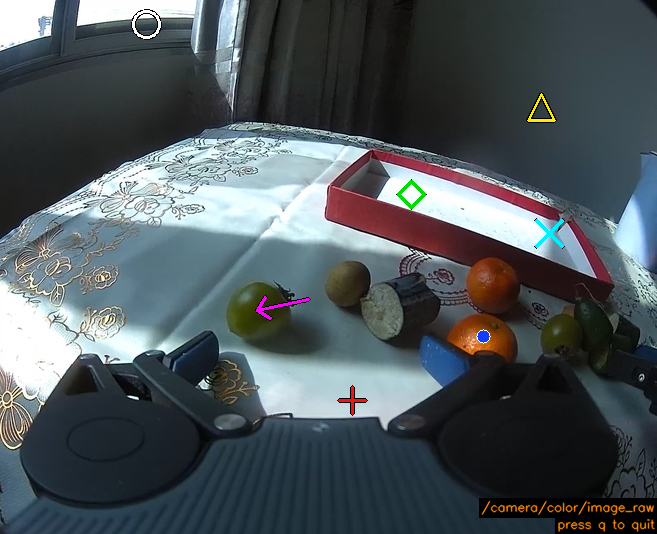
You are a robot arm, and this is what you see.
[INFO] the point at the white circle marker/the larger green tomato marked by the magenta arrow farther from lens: the point at the white circle marker
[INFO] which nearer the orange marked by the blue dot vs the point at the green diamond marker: the orange marked by the blue dot
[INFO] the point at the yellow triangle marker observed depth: 90 cm
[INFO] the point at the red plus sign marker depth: 14 cm
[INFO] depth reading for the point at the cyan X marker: 34 cm
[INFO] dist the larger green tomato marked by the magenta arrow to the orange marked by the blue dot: 12 cm
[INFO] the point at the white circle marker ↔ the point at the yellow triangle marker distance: 142 cm
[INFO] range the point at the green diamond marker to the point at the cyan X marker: 21 cm
